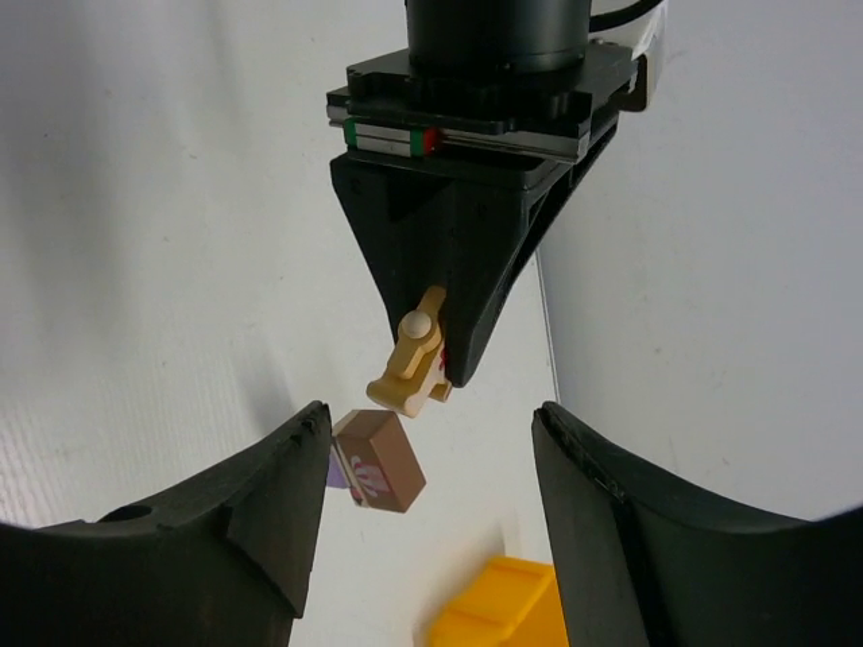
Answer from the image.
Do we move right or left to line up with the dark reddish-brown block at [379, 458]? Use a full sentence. To grasp the dark reddish-brown block at [379, 458], the jaws have to slide left.
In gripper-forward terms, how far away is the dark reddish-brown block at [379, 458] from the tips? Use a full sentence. Depth-wise, along the approach, the dark reddish-brown block at [379, 458] lies in front of the fingers by 2.9in.
